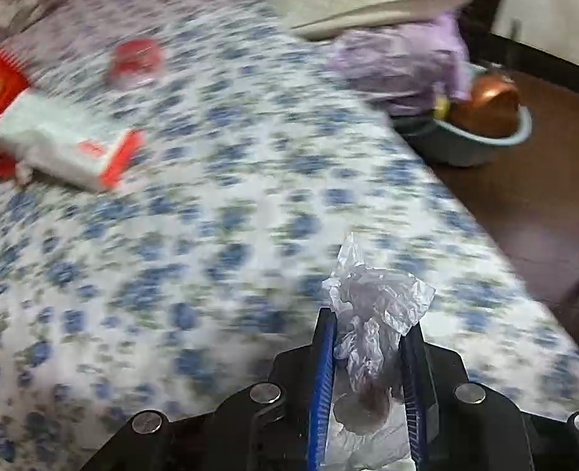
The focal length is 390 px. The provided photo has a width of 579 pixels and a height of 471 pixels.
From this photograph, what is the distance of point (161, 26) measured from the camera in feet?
1.224

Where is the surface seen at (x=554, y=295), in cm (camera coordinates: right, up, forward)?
(59.3, -14.5, 72.5)

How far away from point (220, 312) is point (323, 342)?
0.309ft

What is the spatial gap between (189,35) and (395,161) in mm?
262

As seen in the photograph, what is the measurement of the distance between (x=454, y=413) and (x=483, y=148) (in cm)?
90.4

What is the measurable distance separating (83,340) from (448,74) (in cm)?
51.6

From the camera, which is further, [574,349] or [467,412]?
[574,349]

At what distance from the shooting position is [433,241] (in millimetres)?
204

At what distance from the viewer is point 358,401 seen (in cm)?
10.5

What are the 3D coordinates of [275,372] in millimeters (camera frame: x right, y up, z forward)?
(-4, -33, 90)

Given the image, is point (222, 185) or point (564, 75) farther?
point (564, 75)

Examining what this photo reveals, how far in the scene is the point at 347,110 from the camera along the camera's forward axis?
0.270 meters

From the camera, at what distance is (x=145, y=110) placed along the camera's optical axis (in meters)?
0.280

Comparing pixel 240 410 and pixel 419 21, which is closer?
pixel 240 410

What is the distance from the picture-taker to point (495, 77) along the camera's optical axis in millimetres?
795

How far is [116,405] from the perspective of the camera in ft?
0.514

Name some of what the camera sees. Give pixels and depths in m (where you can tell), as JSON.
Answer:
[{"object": "white carton", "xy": [58, 140], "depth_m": 0.212}, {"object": "blue-flowered bedspread", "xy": [147, 229], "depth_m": 0.212}, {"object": "crumpled clear plastic wrapper", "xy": [374, 304]}, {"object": "small red wrapper", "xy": [135, 61], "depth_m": 0.289}]

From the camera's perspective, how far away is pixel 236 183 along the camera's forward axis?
232 millimetres
